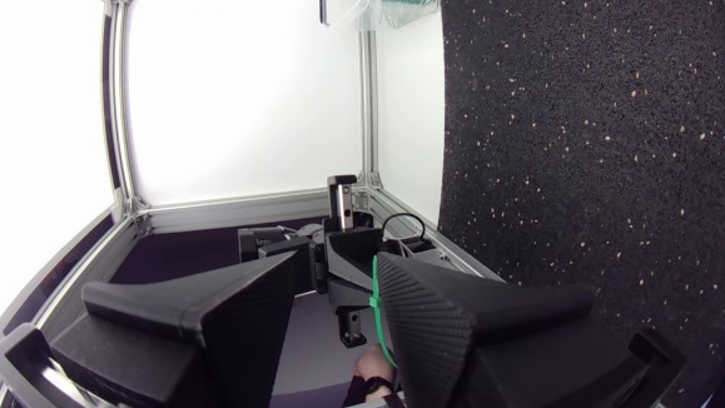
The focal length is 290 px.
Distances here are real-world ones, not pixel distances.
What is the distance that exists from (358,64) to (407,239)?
54.1 cm

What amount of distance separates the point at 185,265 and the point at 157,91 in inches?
86.68

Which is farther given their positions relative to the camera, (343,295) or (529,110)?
(529,110)

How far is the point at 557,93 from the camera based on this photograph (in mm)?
261

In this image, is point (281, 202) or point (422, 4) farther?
point (281, 202)

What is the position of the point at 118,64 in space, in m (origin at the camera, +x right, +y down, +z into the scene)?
(-0.660, -0.370, 0.487)

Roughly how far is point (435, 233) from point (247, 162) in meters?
0.55

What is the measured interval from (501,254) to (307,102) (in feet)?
2.10

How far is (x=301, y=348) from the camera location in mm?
1566

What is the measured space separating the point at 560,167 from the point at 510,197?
0.10 meters

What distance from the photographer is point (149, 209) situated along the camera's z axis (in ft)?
2.19

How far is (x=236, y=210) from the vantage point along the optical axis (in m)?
0.76

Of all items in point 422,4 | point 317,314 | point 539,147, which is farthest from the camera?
point 317,314

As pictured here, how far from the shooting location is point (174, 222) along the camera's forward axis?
70.1 cm

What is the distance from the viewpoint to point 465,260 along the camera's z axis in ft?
1.52

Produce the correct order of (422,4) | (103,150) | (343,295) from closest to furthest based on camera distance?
(343,295) < (422,4) < (103,150)

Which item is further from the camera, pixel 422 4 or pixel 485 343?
pixel 422 4

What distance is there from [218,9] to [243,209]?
0.59 metres

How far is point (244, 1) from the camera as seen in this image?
0.60 meters

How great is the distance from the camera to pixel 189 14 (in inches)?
21.84

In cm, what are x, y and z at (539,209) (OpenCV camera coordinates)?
(23.3, 1.1, 32.3)

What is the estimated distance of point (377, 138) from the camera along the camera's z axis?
32.80 inches

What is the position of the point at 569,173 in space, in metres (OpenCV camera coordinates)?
(0.244, -0.031, 0.270)
